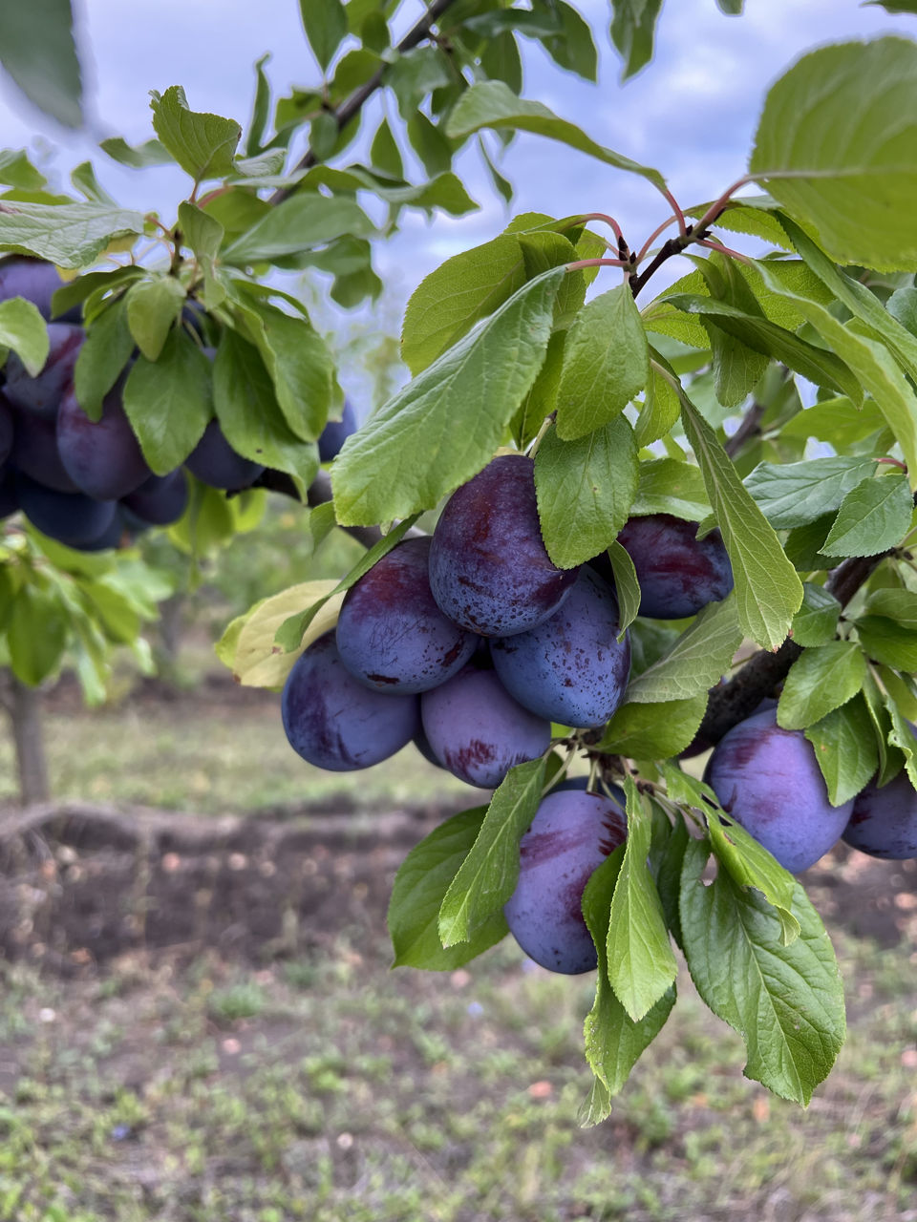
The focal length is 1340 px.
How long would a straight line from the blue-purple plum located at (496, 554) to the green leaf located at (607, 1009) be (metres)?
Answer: Close to 0.14 m.
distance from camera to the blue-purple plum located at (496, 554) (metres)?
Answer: I'd estimate 0.36 m.
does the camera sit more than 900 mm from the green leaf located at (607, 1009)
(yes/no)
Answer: no
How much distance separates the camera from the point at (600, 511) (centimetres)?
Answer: It's 35 cm away.
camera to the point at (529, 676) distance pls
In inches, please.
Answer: Estimated at 15 in.
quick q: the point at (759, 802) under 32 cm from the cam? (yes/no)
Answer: no
